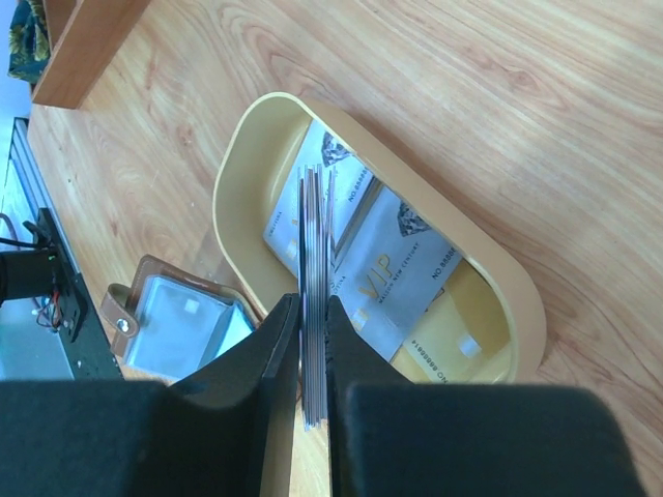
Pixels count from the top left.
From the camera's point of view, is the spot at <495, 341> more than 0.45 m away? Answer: nope
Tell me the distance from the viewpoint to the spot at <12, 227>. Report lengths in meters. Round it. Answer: 0.76
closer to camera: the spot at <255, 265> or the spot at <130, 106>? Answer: spot at <255, 265>
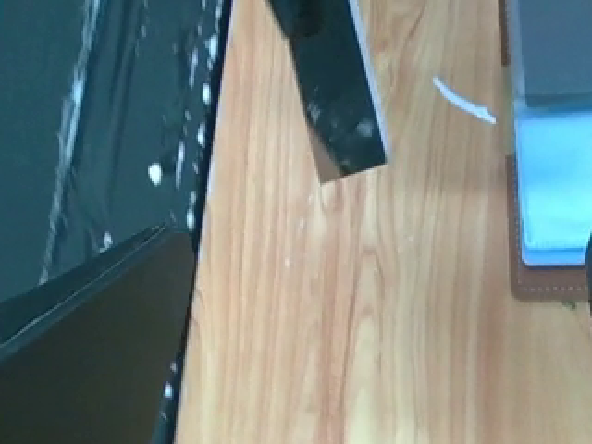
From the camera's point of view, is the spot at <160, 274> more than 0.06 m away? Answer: yep
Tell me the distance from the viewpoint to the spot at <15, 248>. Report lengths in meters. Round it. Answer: 0.37
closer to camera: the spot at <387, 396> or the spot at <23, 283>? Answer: spot at <387, 396>
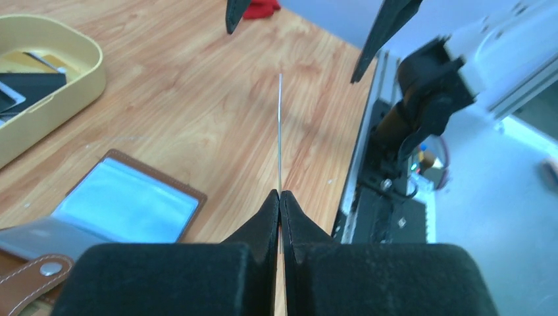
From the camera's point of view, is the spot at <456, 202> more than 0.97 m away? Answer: nope
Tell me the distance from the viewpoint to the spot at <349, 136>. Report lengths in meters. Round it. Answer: 0.42
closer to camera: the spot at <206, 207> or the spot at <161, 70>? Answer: spot at <206, 207>
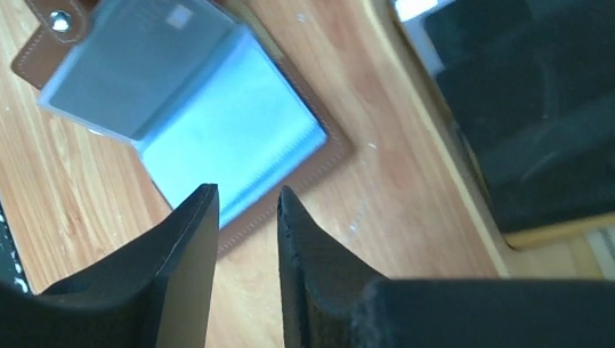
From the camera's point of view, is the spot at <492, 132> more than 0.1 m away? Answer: yep
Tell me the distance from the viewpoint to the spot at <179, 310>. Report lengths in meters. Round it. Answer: 0.09
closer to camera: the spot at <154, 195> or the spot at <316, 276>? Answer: spot at <316, 276>
